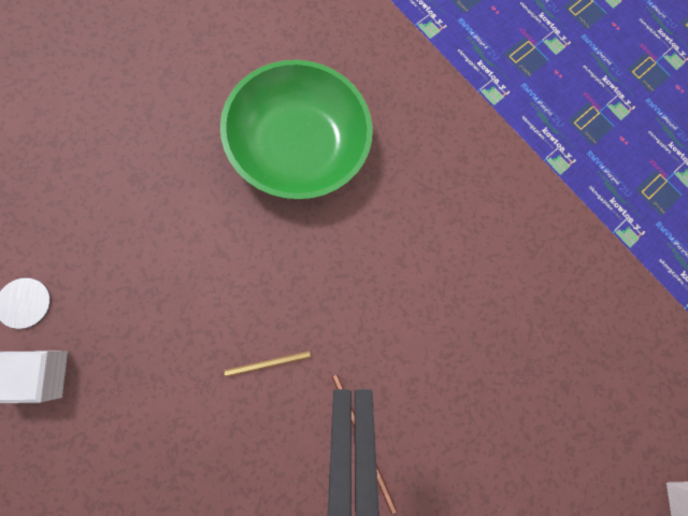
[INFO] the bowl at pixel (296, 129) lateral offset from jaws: Left by 32 millimeters.
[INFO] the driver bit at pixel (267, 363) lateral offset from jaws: Left by 43 millimeters.
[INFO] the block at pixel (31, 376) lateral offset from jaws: Left by 143 millimeters.
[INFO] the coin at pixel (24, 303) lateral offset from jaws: Left by 164 millimeters.
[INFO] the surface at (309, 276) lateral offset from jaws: Left by 23 millimeters.
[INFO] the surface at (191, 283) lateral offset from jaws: Left by 84 millimeters.
